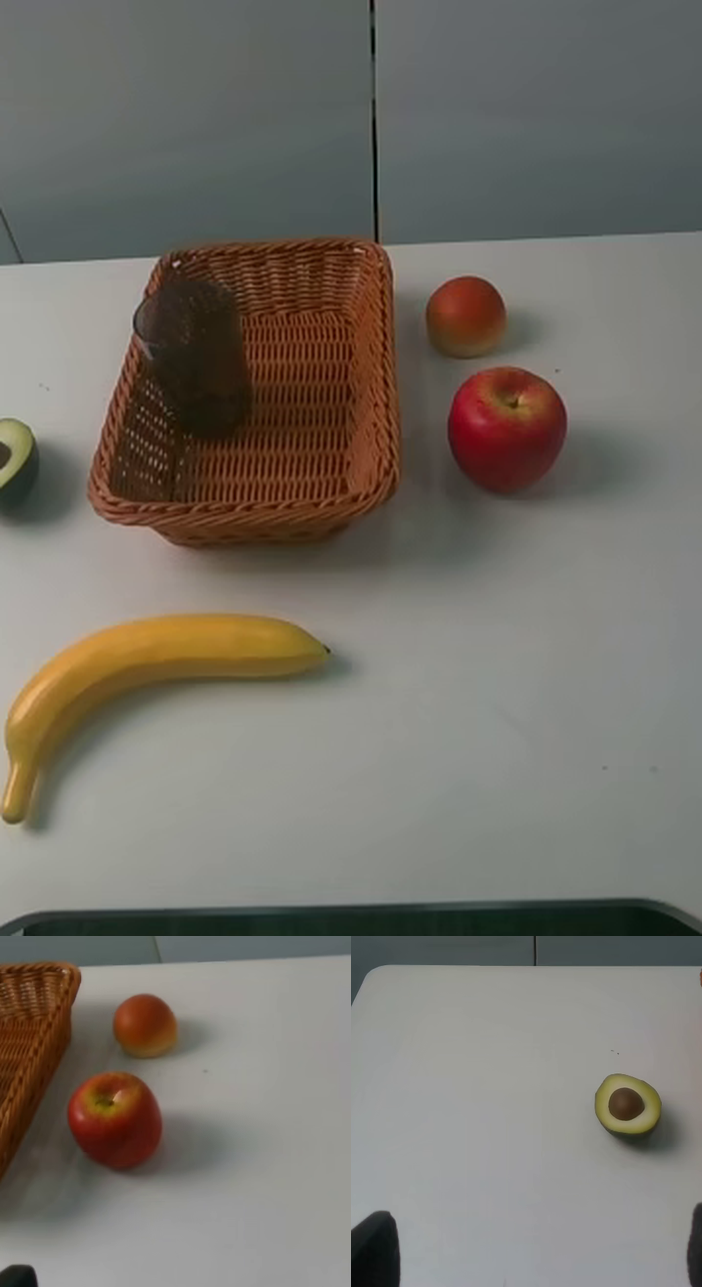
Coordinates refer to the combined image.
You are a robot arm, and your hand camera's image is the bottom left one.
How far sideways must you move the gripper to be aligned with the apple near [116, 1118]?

left by 9.2 cm

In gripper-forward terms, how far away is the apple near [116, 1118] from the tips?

roughly 31.2 cm

